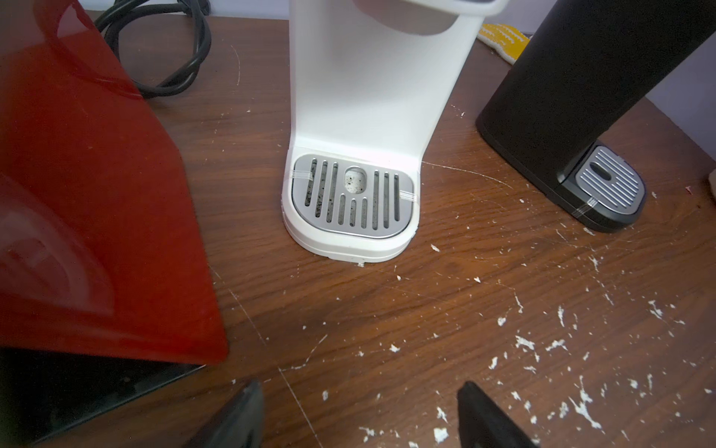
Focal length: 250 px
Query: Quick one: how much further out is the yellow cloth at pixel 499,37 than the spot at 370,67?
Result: 28.2 cm.
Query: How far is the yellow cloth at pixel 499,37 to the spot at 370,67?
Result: 43.9 cm.
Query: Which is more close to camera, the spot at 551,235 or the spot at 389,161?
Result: The spot at 389,161.
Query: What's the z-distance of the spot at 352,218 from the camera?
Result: 19.9 cm.
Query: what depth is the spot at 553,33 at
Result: 23.2 cm.
